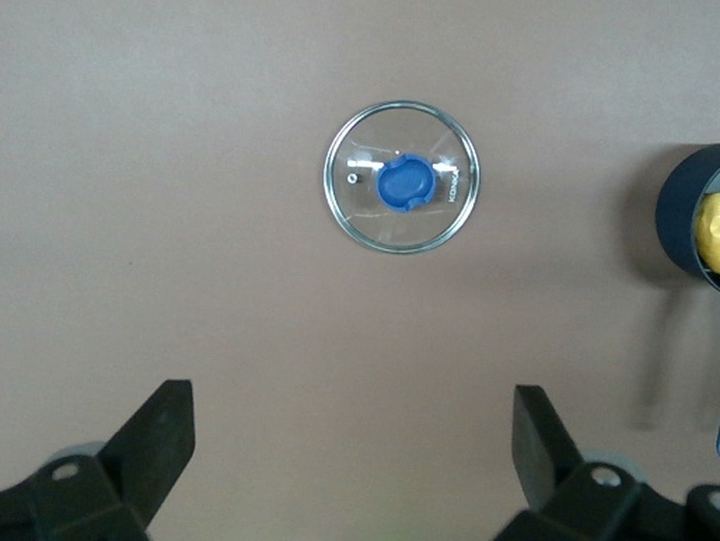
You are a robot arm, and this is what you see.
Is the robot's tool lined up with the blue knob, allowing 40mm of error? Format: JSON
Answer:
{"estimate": false}
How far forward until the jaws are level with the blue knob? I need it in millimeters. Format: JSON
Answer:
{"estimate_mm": 411}
